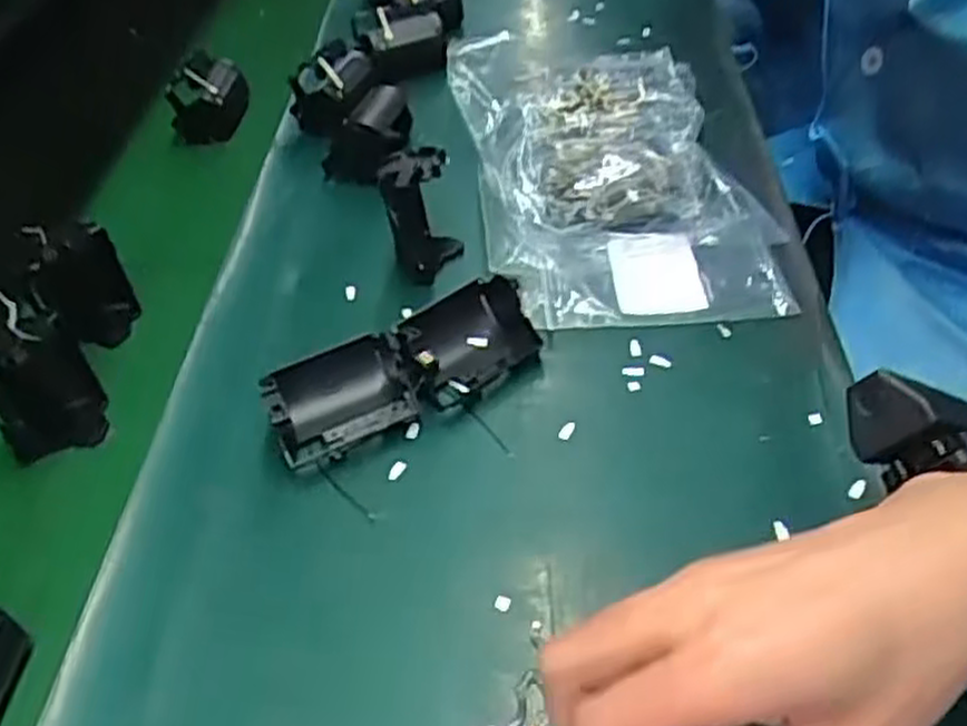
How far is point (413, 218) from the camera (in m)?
0.51
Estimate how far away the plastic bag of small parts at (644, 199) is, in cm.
59.8
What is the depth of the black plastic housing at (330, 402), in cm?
44.5
